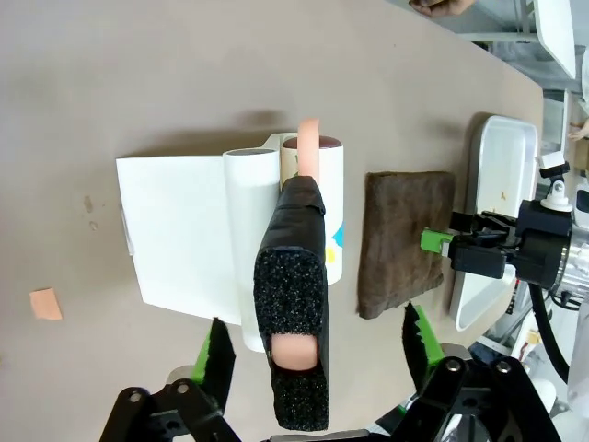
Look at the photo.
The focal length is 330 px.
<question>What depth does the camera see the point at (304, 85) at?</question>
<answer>approximately 24.4 centimetres</answer>
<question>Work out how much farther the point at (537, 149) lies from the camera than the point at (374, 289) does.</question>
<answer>approximately 24.5 centimetres</answer>
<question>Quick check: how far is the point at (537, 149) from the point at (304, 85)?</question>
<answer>approximately 64.4 centimetres</answer>
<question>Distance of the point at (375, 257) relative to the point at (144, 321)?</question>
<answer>approximately 23.1 centimetres</answer>
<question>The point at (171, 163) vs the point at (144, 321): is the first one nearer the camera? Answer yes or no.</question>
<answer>yes</answer>
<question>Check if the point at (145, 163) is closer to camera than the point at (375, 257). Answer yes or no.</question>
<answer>yes</answer>
